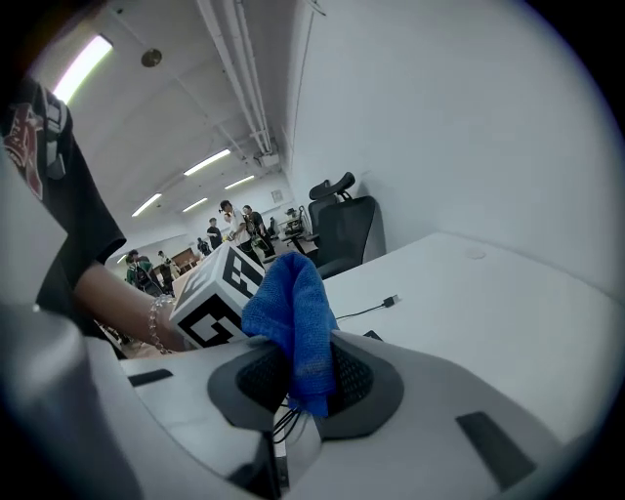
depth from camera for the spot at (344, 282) Estimated at 15.7 in.
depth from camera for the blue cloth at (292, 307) Estimated at 3.8 in.
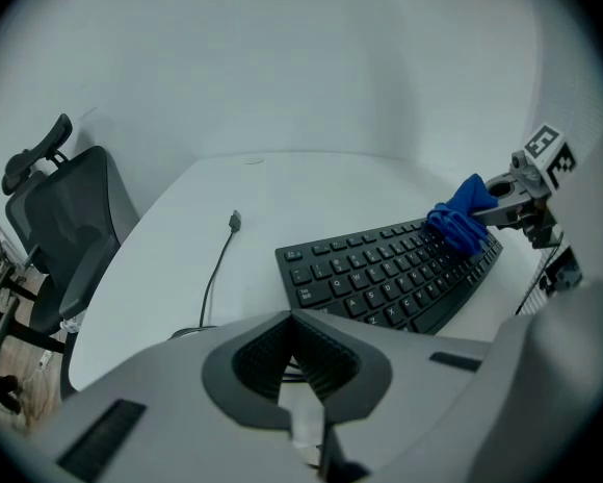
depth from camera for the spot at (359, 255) Estimated at 6.0 in.
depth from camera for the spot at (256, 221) Estimated at 8.5 in.
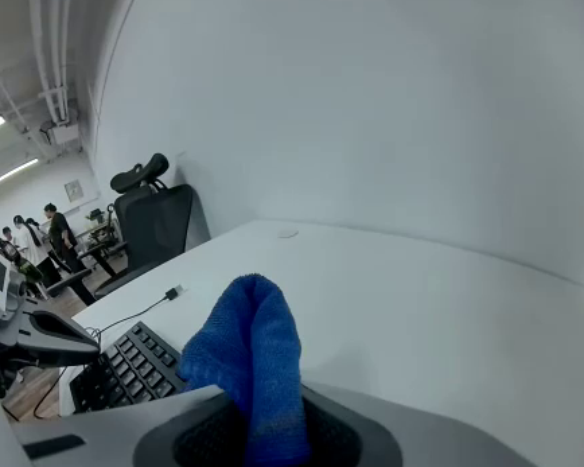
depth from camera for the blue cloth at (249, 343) Estimated at 3.5 in.
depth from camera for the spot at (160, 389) Estimated at 4.7 in.
